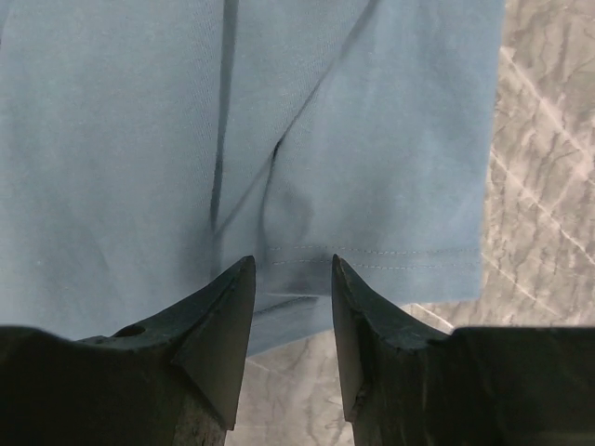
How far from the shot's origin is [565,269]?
0.619ft

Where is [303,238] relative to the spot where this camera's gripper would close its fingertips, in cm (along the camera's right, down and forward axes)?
(0.5, -1.1, 0.5)

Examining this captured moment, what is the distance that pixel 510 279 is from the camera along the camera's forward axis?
0.612 feet

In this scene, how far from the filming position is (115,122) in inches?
4.76

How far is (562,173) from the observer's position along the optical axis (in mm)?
167

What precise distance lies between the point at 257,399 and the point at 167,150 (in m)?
0.141

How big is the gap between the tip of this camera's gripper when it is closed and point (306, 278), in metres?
0.014

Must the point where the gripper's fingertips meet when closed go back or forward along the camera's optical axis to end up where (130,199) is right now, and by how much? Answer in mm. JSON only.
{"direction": "back", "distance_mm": 18}

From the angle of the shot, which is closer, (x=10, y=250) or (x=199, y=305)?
(x=199, y=305)

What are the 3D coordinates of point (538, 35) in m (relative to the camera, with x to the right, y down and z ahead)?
(0.092, -0.073, 0.142)

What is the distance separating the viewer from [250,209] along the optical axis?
0.150 m

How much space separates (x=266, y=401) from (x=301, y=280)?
0.084m

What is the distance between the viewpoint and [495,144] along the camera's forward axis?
0.158 meters

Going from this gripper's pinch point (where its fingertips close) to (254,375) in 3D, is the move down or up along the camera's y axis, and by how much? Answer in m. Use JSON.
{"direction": "down", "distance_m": 0.063}

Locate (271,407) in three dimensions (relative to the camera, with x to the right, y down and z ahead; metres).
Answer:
(-0.019, 0.103, 0.200)

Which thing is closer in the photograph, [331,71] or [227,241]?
[331,71]

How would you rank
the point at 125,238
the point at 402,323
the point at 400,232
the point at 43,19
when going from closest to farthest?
the point at 402,323, the point at 43,19, the point at 125,238, the point at 400,232

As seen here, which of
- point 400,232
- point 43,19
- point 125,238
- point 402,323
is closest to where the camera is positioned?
point 402,323

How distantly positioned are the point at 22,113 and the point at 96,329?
0.085m

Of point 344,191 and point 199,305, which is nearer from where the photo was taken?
point 199,305

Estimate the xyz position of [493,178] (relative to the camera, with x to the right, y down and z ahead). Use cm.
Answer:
(8.5, -1.9, 16.4)

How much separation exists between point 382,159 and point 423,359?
11.5 centimetres

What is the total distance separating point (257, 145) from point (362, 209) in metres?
0.051

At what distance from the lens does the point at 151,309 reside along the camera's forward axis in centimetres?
14.9

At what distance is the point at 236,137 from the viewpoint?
134 millimetres

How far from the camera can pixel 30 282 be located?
0.132 meters

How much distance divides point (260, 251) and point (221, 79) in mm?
70
